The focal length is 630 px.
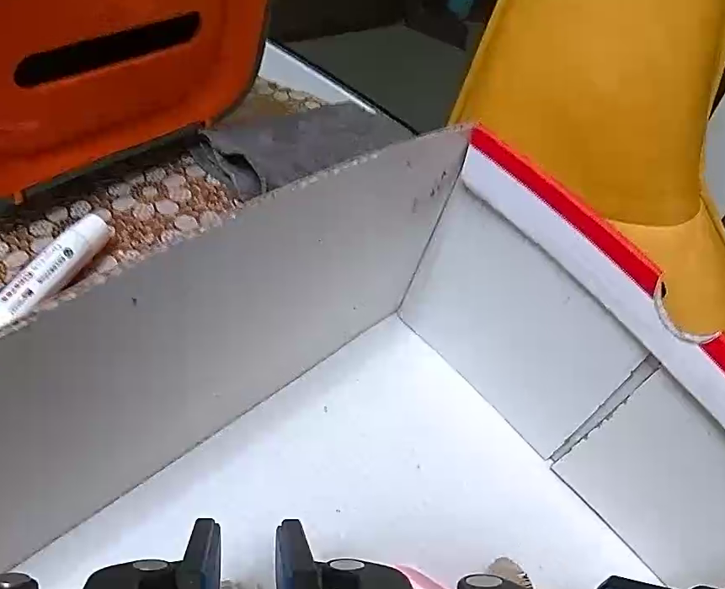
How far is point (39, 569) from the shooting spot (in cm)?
17.6

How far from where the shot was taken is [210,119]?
13.31 inches

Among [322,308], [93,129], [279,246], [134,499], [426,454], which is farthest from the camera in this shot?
[93,129]

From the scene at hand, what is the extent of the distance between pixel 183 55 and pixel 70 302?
0.209 m

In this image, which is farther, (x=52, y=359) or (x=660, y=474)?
(x=660, y=474)

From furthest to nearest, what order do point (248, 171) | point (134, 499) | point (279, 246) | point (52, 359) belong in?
point (248, 171), point (134, 499), point (279, 246), point (52, 359)

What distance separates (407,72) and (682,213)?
5.104ft

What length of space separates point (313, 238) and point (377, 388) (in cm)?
9.6

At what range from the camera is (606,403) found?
0.764 ft

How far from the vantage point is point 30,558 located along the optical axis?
177 millimetres

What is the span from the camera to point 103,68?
262mm

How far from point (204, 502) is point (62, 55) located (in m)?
0.200

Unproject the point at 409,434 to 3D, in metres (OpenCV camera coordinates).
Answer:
(0.020, 0.057, 0.257)

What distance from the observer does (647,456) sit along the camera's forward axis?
22.6 cm

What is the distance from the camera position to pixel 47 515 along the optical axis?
0.170 meters

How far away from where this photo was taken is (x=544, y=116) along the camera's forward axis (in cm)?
38.6

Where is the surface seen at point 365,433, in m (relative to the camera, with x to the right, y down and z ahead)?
(0.002, 0.056, 0.251)

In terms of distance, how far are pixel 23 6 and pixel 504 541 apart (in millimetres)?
290

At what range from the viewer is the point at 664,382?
209 mm

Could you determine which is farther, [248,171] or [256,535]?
[248,171]

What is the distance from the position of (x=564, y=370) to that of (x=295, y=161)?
0.186 meters

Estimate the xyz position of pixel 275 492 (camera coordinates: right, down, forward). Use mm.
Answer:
(-31, 73, 223)

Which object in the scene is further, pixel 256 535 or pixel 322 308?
pixel 322 308
